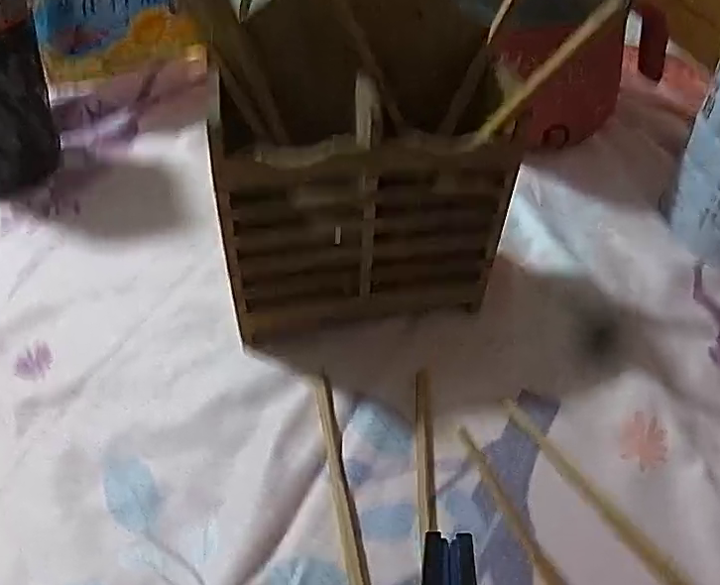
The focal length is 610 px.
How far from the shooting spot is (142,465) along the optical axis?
0.910 ft

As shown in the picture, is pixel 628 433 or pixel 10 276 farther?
pixel 10 276

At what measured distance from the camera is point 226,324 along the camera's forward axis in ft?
1.123

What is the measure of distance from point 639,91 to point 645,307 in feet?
0.909

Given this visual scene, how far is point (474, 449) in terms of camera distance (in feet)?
0.952

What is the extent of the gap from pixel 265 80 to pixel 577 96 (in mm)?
260

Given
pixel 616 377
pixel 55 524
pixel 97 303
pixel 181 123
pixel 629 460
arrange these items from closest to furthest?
pixel 55 524 → pixel 629 460 → pixel 616 377 → pixel 97 303 → pixel 181 123

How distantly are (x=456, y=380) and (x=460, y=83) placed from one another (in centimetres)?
15.7

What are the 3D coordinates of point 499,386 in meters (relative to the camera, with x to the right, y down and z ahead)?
(0.075, 0.050, 0.319)

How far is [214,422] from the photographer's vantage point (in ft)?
0.971

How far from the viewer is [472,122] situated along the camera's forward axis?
0.988ft

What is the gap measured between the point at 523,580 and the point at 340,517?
3.45 inches

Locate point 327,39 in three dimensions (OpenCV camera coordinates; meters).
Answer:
(-0.018, -0.121, 0.274)

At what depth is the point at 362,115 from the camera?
266mm

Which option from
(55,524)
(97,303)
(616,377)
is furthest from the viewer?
(97,303)

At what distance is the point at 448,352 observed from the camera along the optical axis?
13.14 inches

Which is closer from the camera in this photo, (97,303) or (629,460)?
(629,460)

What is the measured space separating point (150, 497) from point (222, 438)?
47 millimetres

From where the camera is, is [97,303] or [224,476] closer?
[224,476]

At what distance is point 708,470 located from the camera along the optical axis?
282mm

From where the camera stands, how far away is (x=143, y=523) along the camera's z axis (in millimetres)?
256

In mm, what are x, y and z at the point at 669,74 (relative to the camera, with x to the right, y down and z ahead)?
(346, -270, 618)

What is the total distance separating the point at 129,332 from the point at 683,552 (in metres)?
0.322
